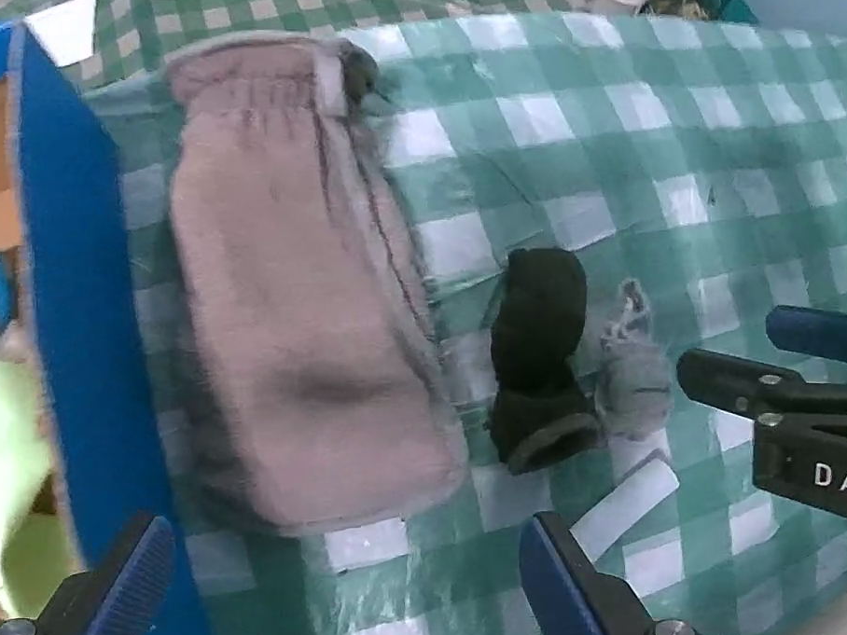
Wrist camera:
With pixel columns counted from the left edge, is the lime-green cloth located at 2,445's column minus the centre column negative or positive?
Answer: negative
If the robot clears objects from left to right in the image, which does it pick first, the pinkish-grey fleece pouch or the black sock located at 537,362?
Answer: the pinkish-grey fleece pouch
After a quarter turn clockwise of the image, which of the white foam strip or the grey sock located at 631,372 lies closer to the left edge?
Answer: the white foam strip
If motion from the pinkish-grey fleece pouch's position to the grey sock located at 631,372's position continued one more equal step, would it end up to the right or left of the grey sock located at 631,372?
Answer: right
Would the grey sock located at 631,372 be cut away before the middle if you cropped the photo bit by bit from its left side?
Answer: no
